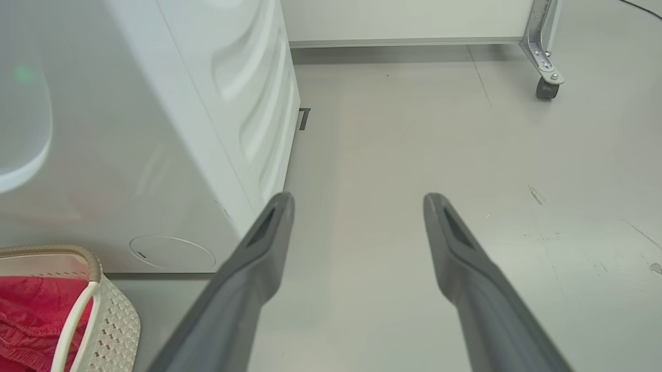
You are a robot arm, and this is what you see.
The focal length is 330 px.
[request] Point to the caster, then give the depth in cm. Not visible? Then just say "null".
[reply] (547, 89), 70.7cm
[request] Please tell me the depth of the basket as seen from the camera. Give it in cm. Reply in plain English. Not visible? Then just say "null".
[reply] It's about 32.7cm away.
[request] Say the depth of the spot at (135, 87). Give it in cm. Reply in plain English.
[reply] Maybe 25.3cm.
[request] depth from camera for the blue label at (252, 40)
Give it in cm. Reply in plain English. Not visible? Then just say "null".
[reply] null
